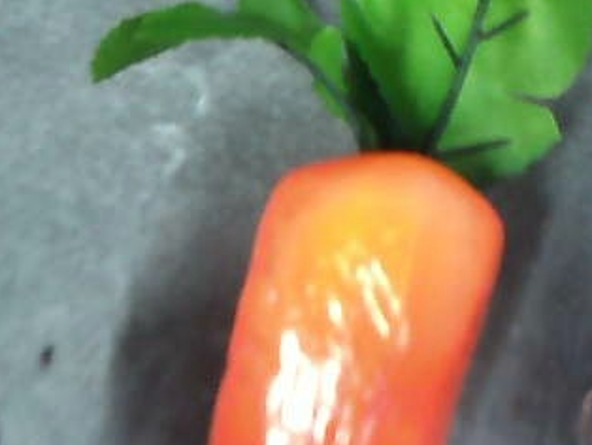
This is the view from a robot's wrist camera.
which is nearer, the spot at pixel x=132, y=168 or the spot at pixel x=451, y=95
A: the spot at pixel x=451, y=95
B: the spot at pixel x=132, y=168
Answer: A
Work out how far the spot at pixel x=246, y=306 is from the camera's viewpoint.
A: 18.5 centimetres
B: 9.1 centimetres
C: 6.4 centimetres
D: 13.0 centimetres
Answer: D
distance camera the spot at pixel x=136, y=44
A: 90.8 centimetres
B: 49.0 centimetres
C: 14.3 centimetres
D: 26.5 centimetres
Answer: C
How far away does the spot at pixel x=315, y=428 sit from the point where this was shot?
A: 12.0 centimetres
B: 5.5 centimetres
Answer: A
